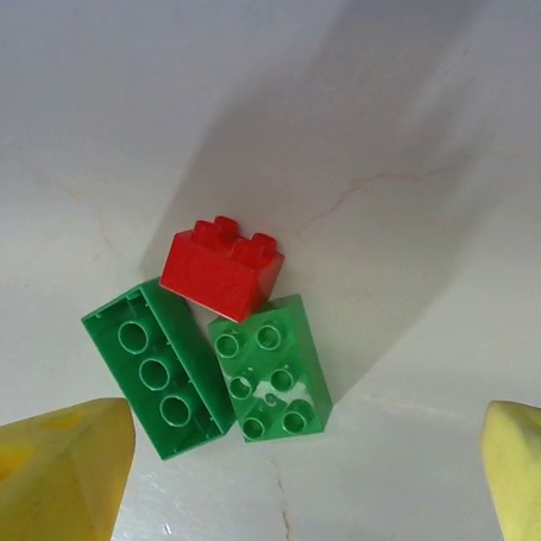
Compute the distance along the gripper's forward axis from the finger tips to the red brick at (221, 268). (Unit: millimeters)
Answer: The red brick at (221, 268): 64 mm.
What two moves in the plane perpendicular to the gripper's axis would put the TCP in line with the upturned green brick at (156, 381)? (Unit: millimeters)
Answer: To center the upturned green brick at (156, 381) on the tool axis, the gripper moves 57 mm to the left and 50 mm down.
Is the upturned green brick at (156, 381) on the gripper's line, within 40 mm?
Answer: no
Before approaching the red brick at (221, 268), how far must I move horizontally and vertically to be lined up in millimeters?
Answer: 28 mm to the left and 1 mm up in the gripper's frame.
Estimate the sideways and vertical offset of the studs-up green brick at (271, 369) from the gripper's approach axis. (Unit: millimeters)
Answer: The alignment correction needed for the studs-up green brick at (271, 369) in the end effector's frame is 13 mm to the left and 38 mm down.
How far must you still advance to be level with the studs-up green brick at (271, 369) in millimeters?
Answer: About 61 mm.
